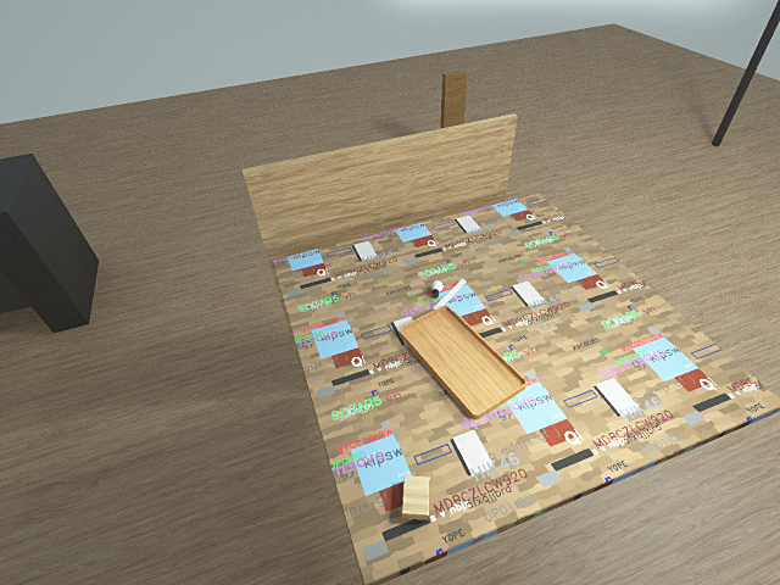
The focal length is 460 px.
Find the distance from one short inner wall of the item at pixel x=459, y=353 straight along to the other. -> ~26.4 cm
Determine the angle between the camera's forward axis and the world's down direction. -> ~46°
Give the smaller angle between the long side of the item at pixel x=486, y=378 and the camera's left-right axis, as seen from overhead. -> ~58°
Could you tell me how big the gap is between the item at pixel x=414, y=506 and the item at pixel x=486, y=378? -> ~15.2 cm
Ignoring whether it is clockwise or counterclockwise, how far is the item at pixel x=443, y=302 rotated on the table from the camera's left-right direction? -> ~51°
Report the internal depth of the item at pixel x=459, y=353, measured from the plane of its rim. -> ~1.4 cm
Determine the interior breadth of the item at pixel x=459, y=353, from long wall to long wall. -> ~13.2 cm
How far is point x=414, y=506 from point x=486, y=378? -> ~30.6 cm
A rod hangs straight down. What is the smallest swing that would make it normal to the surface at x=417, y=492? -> ~0°
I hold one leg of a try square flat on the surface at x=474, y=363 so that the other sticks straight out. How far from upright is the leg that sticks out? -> ~0°
